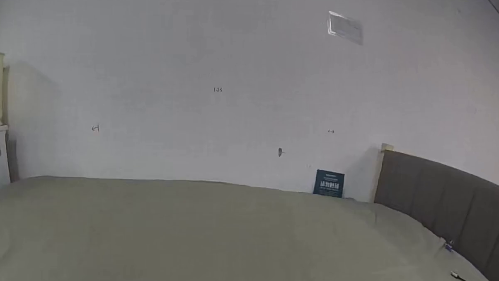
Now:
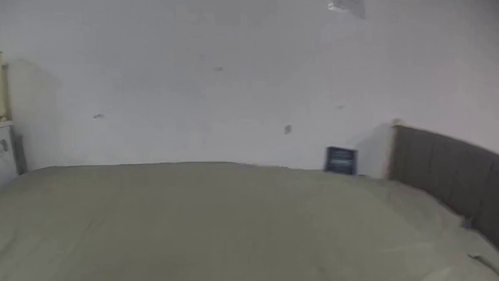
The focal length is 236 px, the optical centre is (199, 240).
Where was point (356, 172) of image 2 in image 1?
[343, 195]
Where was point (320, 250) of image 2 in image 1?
[311, 271]
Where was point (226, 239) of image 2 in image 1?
[223, 259]
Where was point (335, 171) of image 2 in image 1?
[323, 193]
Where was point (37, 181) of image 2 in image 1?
[29, 189]
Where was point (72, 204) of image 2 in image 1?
[68, 216]
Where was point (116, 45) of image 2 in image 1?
[118, 58]
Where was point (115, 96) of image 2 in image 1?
[112, 110]
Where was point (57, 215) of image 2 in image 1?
[54, 226]
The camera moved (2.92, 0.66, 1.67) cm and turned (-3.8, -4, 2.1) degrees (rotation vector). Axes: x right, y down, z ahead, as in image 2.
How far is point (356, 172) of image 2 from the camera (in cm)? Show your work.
Match in image 1: (343, 195)
Lens distortion: too large to triangulate
Estimated depth ≈ 105.8 cm
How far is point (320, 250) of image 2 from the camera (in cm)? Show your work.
Match in image 1: (311, 271)
Lens distortion: too large to triangulate
Estimated depth ≈ 40.7 cm
